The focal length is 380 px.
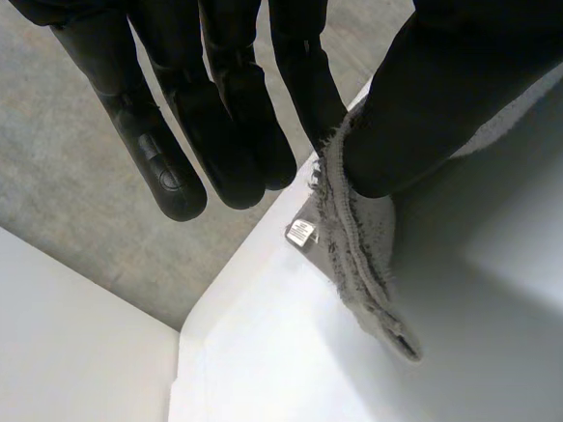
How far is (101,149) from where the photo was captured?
59.2 cm

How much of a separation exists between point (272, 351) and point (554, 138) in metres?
0.270

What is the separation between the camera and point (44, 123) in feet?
1.860

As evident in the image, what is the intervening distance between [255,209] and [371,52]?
13.34 inches

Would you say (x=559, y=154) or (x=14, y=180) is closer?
(x=559, y=154)

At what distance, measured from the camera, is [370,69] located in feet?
2.170

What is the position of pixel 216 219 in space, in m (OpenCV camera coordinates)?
(-0.111, 0.015, 0.653)

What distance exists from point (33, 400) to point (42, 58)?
1.514 feet

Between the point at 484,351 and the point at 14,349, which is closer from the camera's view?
the point at 484,351

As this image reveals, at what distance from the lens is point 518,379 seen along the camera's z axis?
0.168 metres

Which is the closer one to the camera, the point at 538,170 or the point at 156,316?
the point at 538,170

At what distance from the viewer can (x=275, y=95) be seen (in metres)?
0.634

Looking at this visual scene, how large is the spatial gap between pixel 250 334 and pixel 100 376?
0.194 meters

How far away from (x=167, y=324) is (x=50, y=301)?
21.0 cm

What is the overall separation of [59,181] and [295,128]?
1.270 ft

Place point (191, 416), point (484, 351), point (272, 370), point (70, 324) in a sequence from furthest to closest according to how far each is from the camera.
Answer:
point (70, 324) → point (191, 416) → point (272, 370) → point (484, 351)

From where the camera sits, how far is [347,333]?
274 mm

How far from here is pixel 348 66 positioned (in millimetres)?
651

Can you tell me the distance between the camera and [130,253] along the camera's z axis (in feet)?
2.075

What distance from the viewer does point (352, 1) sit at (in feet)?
2.071

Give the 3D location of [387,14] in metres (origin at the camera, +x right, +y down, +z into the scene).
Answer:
(0.183, -0.338, 0.649)

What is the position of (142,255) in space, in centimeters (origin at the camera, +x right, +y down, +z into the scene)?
(-23.4, 7.5, 63.7)

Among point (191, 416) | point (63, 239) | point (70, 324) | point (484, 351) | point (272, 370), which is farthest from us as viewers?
point (63, 239)
